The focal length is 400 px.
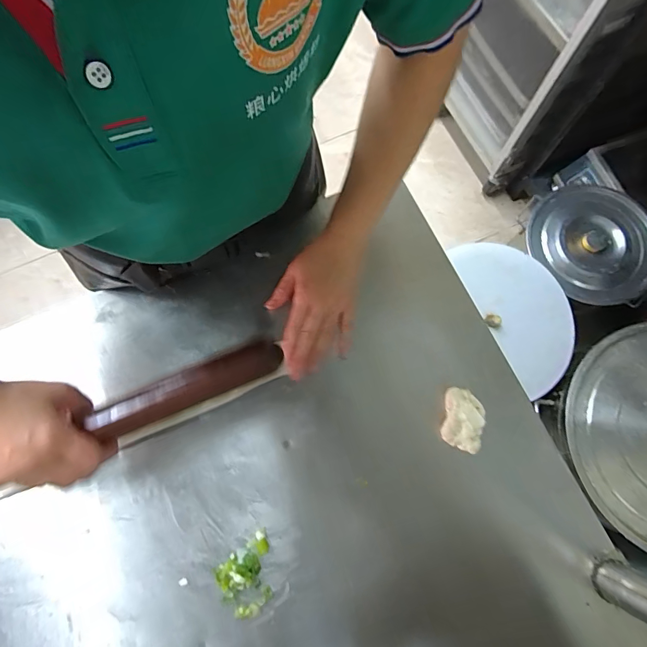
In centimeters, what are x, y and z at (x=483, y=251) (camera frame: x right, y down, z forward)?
(42.5, -19.1, 105.9)

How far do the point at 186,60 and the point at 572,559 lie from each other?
58.1 cm

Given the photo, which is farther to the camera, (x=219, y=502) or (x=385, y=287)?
(x=385, y=287)

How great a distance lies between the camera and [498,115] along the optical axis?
1232mm

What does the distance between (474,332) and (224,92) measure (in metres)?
0.381

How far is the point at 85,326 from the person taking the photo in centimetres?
146.7

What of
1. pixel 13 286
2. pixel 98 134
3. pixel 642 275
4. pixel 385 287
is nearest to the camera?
pixel 98 134

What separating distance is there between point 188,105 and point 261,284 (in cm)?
32.0

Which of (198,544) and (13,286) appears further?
(13,286)

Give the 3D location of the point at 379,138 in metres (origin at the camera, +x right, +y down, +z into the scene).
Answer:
(0.054, -0.178, 0.384)

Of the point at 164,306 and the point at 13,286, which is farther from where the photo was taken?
the point at 13,286

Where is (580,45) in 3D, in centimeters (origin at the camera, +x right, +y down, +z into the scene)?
(57.2, -62.0, 88.7)

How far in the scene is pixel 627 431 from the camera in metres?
0.821

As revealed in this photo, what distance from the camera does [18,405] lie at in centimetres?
34.4

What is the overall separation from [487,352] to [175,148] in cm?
39.1

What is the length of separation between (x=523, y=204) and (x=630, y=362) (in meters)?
0.760

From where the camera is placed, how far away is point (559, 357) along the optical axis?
898mm

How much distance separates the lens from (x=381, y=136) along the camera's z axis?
15.08 inches

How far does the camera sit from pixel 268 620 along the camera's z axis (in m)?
0.403

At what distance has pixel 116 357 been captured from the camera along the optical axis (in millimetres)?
469

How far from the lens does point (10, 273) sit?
4.771ft

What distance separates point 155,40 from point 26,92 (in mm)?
56

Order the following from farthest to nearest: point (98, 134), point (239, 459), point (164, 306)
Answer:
point (164, 306) → point (239, 459) → point (98, 134)
